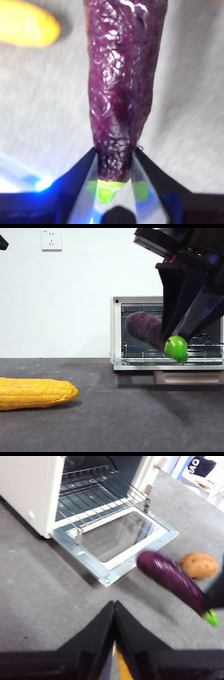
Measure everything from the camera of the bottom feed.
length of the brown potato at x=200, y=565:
9 centimetres.
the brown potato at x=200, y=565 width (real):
6 centimetres.
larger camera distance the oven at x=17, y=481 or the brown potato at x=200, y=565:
The brown potato.
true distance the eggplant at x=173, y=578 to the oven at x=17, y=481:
33 centimetres.
